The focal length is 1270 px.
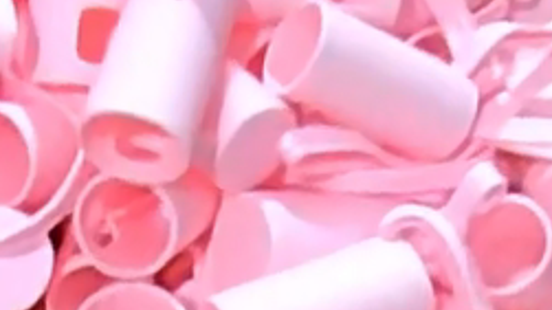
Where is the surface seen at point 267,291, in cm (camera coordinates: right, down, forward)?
(-0.2, 3.7, 34.3)

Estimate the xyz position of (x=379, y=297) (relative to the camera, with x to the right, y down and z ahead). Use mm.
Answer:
(29, 40, 355)

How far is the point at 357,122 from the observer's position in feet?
1.25

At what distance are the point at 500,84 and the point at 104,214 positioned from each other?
0.14 meters

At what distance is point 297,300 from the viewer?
13.56 inches

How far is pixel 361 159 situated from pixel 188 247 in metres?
0.06

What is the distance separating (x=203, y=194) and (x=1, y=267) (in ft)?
0.21

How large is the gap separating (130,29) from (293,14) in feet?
0.20

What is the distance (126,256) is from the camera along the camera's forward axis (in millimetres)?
383

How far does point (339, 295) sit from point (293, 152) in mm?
48

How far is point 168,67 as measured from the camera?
0.34 meters

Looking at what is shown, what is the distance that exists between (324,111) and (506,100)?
0.07 metres

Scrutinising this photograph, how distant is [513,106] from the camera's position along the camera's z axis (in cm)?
41.5

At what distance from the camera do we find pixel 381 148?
38.9cm

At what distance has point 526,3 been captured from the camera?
0.46 meters

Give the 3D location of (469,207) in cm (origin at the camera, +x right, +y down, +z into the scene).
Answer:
(5.6, 1.5, 36.8)

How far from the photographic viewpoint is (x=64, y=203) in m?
0.36

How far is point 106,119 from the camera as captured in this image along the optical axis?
0.33 meters
